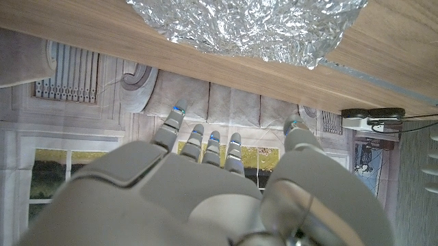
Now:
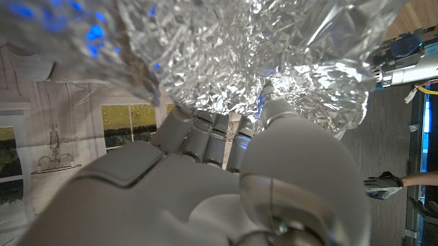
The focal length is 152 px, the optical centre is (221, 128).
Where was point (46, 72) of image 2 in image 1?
[142, 105]
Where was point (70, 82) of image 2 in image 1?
[158, 115]
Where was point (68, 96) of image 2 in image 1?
[154, 128]
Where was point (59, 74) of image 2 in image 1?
[151, 107]
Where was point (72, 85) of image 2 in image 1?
[158, 118]
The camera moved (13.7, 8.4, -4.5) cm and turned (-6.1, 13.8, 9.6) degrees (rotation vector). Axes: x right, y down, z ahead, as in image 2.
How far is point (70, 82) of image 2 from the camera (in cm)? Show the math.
Same point in image 1: (158, 115)
Lens distortion: small
Corrected for the turn = (158, 115) rotated by (6.1, -13.8, -9.6) degrees = (105, 111)
Shift in x = 105 − 70 = 35 px
Pixels from centre = 105 − 221 = -116 px
Depth = (focal length × move right − pixels from centre × move ahead) / shift = (152 × 13.7 − (-116) × (-4.5)) / 35 = (2082.4 − 522) / 35 = 1560.4 / 35 = 44.6 cm
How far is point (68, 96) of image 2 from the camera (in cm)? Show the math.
Same point in image 1: (154, 128)
Lens distortion: small
Corrected for the turn = (154, 128) rotated by (6.1, -13.8, -9.6) degrees = (104, 127)
Shift in x = 104 − 68 = 36 px
Pixels from centre = 104 − 221 = -117 px
Depth = (focal length × move right − pixels from centre × move ahead) / shift = (152 × 13.7 − (-117) × (-4.5)) / 36 = (2082.4 − 526.5) / 36 = 1555.9 / 36 = 43.2 cm
